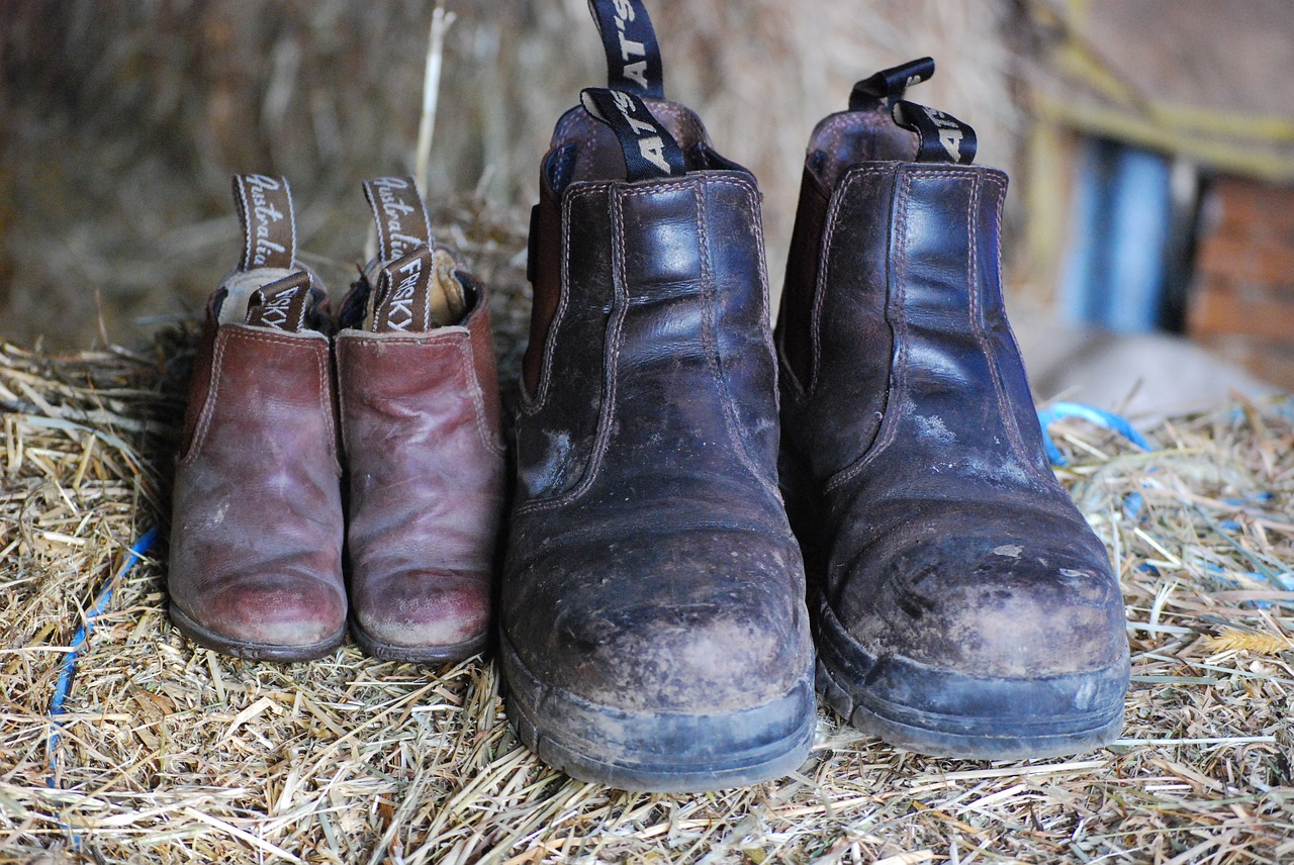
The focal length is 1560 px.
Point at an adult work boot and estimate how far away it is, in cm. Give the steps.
Position in the image: (933, 457)
Opposite edges: (855, 89), (995, 757)
Apparent span = √((995 − 855)² + (757 − 89)²) = 683 px
True span ≈ 26.8 cm
Depth = focal length × true span ÷ apparent span = 1560 × 26.8 ÷ 683 = 61.2 cm
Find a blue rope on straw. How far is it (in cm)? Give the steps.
Position in the image: (82, 641)
Opposite edges: (51, 787), (154, 526)
Apparent span = √((154 − 51)² + (787 − 526)²) = 281 px
True span ≈ 11.1 cm
Depth = focal length × true span ÷ apparent span = 1560 × 11.1 ÷ 281 = 61.6 cm
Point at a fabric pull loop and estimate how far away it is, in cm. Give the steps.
Position in the image: (636, 133)
Opposite edges: (591, 87), (675, 176)
Apparent span = √((675 − 591)² + (176 − 87)²) = 122 px
True span ≈ 4.7 cm
Depth = focal length × true span ÷ apparent span = 1560 × 4.7 ÷ 122 = 60.1 cm
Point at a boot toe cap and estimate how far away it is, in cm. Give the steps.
Position in the image: (668, 623)
Opposite edges: (504, 623), (805, 620)
Apparent span = √((805 − 504)² + (623 − 620)²) = 301 px
True span ≈ 10.5 cm
Depth = focal length × true span ÷ apparent span = 1560 × 10.5 ÷ 301 = 54.4 cm
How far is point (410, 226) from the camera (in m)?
0.685
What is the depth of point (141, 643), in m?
0.621
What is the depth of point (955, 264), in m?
0.629
